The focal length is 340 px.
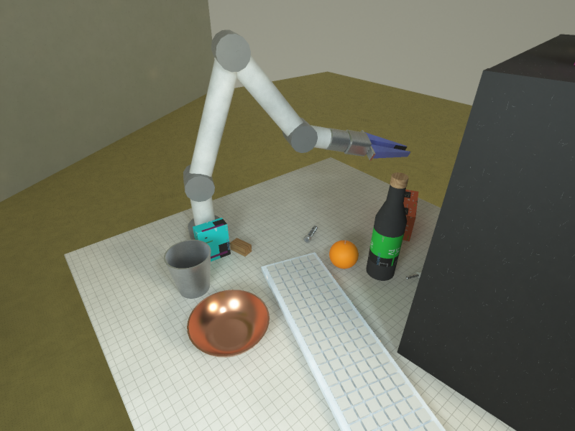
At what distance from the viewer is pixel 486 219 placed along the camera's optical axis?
38.3 centimetres

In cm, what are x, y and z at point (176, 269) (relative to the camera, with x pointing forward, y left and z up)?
(61.4, 20.0, -9.7)

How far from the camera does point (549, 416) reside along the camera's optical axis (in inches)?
16.99

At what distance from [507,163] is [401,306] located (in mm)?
390

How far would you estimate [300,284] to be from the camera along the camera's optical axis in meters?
0.69

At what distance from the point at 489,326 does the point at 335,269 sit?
0.35 meters

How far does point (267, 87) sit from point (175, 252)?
1.239 ft

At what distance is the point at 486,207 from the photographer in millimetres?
377

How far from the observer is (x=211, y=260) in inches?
30.03

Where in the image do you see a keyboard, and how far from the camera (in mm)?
(345, 352), 558 mm

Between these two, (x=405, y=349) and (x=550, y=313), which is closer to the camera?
(x=550, y=313)

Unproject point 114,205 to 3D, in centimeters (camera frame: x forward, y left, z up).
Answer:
(249.1, 126.5, 7.6)

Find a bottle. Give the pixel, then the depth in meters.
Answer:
[388,231], 0.647 meters

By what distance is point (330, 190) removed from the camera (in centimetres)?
103.2

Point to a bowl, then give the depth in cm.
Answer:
[228, 323], 62.0 cm

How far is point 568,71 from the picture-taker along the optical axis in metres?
0.33

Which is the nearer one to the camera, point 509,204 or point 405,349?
point 509,204

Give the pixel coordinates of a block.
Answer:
(241,247)

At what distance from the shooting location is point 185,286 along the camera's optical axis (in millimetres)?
647

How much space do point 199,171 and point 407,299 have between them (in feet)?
1.65

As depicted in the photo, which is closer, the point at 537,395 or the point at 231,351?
the point at 537,395
